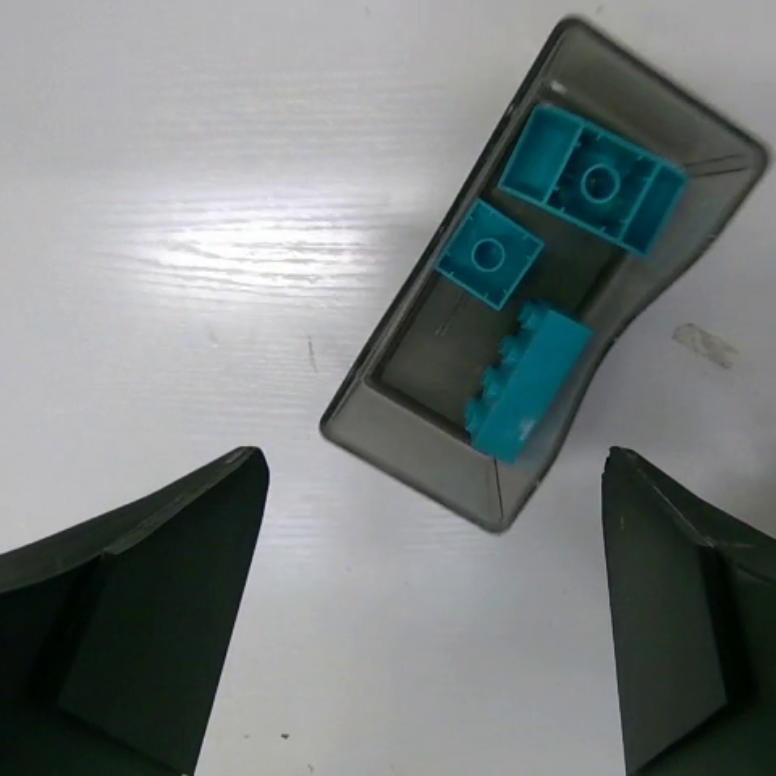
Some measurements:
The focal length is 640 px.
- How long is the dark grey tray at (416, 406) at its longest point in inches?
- 6.3 in
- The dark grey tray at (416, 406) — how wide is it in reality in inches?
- 3.1 in
